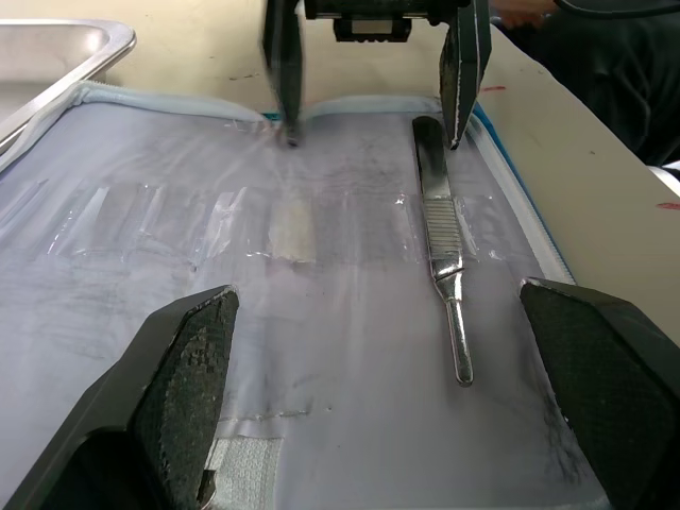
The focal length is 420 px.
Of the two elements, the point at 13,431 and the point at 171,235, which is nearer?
the point at 13,431

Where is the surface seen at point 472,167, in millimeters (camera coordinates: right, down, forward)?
(48, -32, 154)

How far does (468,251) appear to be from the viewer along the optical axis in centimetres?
12.4

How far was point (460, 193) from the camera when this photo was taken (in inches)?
5.68

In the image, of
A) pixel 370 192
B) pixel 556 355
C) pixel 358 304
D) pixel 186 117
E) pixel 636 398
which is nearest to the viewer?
pixel 636 398

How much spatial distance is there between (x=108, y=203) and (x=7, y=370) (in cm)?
6.3

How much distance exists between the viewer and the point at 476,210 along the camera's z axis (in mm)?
136

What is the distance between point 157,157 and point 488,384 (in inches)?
5.60

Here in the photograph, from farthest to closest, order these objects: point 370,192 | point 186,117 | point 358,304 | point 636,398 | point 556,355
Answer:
point 186,117
point 370,192
point 358,304
point 556,355
point 636,398

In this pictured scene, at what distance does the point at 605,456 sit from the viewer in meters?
0.069

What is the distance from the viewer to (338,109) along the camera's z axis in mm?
185

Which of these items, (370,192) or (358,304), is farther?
(370,192)

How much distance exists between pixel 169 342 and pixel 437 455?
56 millimetres

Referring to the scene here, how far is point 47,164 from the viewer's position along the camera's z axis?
160 mm

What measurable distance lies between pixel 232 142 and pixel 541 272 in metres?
0.125

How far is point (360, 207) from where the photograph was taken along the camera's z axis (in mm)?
136

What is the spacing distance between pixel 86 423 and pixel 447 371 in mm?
73

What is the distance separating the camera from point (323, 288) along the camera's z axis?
0.116 m

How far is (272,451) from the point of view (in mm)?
86

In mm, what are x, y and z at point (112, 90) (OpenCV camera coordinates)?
(-103, -73, 185)

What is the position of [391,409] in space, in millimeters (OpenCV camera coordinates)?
(11, 34, 91)

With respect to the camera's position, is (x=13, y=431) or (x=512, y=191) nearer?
(x=13, y=431)

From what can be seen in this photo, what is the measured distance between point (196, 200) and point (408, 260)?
0.249ft
